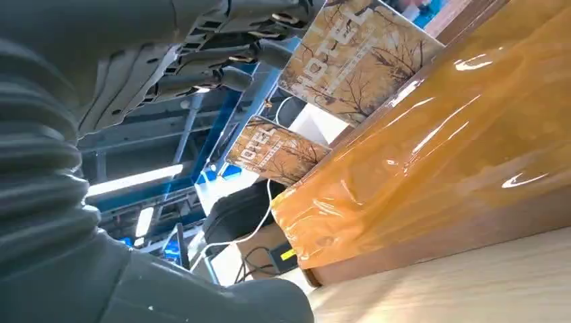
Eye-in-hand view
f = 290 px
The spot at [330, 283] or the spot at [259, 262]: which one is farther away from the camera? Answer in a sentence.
Out of the spot at [330, 283] and the spot at [259, 262], the one further from the camera is the spot at [259, 262].

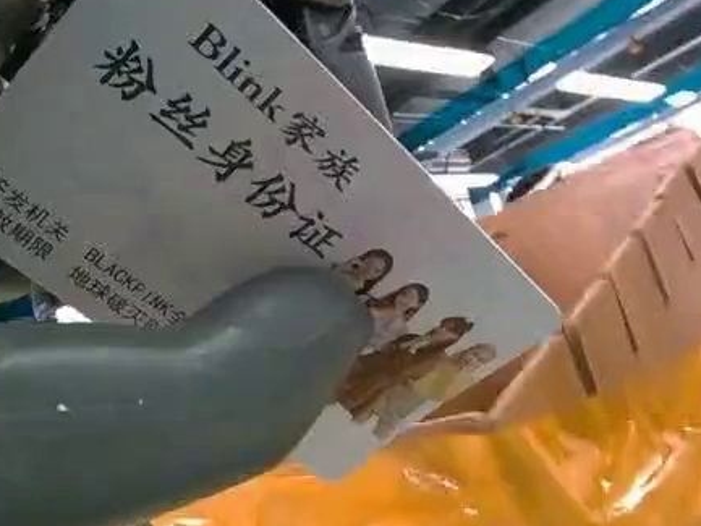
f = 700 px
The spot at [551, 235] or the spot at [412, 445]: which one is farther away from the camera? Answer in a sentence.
Out of the spot at [551, 235] and the spot at [412, 445], the one further from the camera is the spot at [551, 235].

